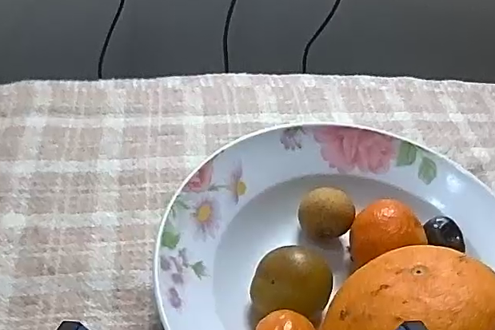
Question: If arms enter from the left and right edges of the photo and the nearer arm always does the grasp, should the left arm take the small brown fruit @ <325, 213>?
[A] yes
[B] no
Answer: [B] no

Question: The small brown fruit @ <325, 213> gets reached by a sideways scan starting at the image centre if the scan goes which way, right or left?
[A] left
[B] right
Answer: [B] right

